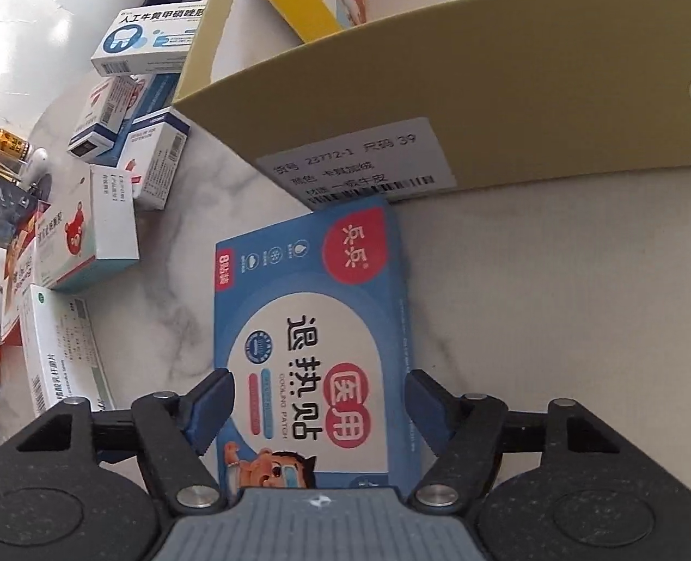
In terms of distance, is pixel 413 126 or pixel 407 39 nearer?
pixel 407 39

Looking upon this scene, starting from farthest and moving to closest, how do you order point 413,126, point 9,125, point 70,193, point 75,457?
point 9,125, point 70,193, point 413,126, point 75,457

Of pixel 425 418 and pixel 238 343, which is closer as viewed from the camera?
pixel 425 418

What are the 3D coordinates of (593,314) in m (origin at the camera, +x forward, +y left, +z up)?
(0.159, -0.112, -0.015)

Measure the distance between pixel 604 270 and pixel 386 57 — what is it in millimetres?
132

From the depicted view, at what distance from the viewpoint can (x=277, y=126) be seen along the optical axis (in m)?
0.150

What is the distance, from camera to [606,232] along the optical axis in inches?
6.42

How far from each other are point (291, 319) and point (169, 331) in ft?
0.435

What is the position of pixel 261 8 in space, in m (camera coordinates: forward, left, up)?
(0.191, 0.045, 0.155)

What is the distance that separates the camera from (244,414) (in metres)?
0.178

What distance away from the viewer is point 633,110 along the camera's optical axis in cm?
11.7

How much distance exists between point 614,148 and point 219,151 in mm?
266

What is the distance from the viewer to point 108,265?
0.876 feet

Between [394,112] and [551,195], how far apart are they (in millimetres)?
93

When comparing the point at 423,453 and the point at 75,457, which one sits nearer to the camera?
the point at 75,457

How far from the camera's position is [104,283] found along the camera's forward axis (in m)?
0.318

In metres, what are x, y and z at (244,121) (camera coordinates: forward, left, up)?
(0.147, 0.039, 0.062)

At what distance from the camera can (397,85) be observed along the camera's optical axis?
0.413ft

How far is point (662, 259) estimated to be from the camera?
0.148 meters

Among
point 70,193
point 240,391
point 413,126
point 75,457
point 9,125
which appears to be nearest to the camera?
point 75,457

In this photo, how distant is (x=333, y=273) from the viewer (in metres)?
0.178

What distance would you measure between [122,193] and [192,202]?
0.057 m

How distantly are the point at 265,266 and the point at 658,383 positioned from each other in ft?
0.635
